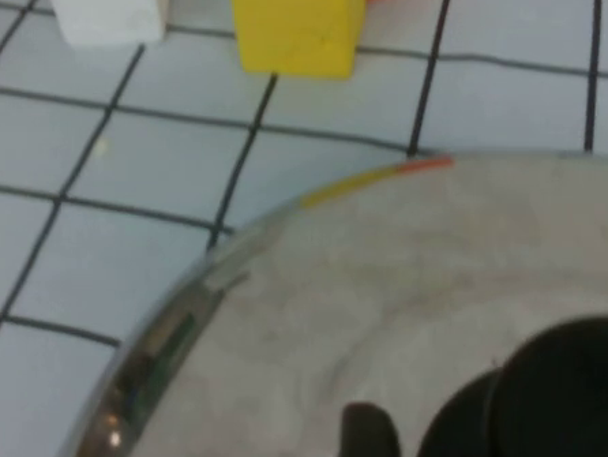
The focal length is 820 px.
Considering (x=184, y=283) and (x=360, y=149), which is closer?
(x=184, y=283)

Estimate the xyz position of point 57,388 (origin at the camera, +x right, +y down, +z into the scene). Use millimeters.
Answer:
(-62, 40, 206)

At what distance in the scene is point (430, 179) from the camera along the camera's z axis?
23.1 centimetres

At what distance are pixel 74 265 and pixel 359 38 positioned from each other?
0.398ft

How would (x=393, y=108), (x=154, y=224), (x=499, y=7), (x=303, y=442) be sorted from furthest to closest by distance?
(x=499, y=7) > (x=393, y=108) > (x=154, y=224) > (x=303, y=442)

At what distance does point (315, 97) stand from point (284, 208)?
48 millimetres

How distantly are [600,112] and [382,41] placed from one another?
0.236 feet

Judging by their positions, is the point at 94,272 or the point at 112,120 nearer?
the point at 94,272

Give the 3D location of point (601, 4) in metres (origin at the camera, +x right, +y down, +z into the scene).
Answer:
(0.099, -0.074, 0.284)

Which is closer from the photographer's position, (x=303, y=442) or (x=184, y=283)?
(x=303, y=442)

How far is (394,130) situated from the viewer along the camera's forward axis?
254 mm

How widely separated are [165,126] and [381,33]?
3.12 inches

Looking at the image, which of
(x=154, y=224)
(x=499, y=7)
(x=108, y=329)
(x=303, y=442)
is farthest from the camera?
(x=499, y=7)

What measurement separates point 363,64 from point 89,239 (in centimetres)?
10.5

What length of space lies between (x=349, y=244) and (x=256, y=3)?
0.082 metres

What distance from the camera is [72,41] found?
0.930ft

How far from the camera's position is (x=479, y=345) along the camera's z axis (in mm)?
203

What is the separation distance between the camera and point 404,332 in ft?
0.674

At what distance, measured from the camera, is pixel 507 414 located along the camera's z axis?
0.383 feet

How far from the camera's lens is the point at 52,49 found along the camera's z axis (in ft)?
0.934

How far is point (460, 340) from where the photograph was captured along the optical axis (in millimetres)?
204

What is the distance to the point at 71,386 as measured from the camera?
0.676ft

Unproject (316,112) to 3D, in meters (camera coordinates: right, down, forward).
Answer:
(0.004, -0.036, 0.260)
